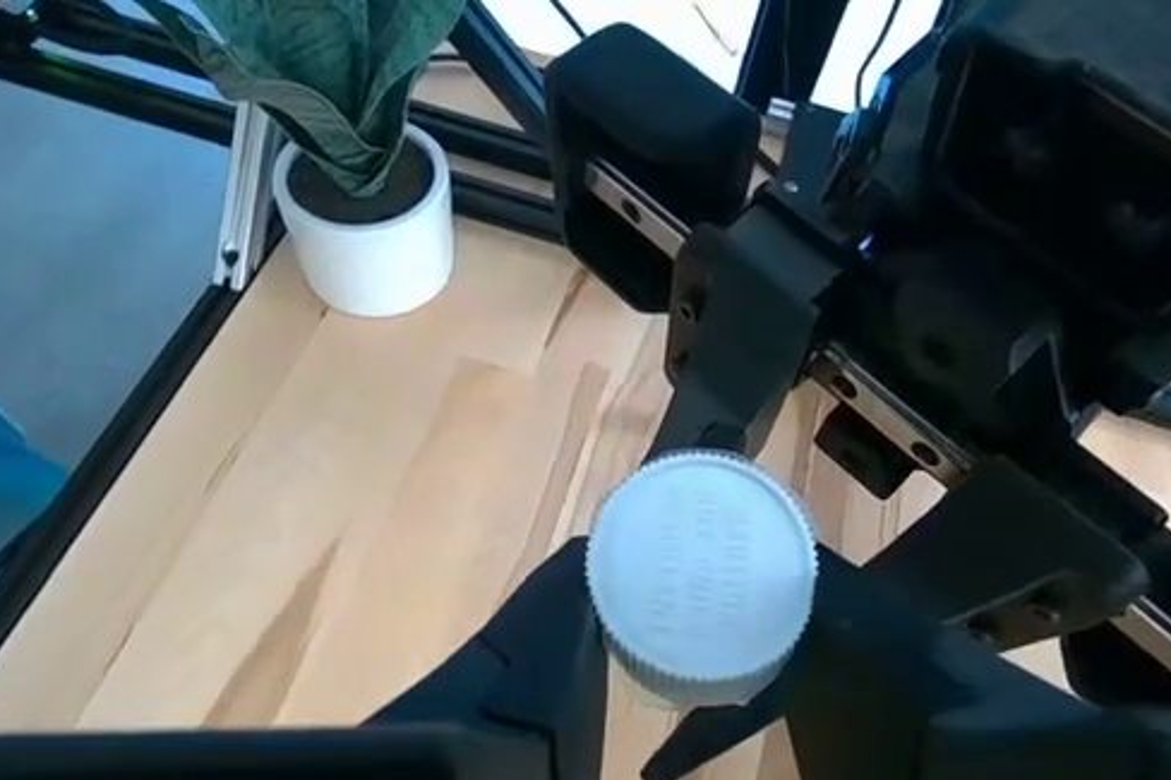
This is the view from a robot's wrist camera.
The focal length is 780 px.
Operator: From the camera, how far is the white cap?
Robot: 8.6 cm
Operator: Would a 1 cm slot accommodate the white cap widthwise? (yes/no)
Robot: no
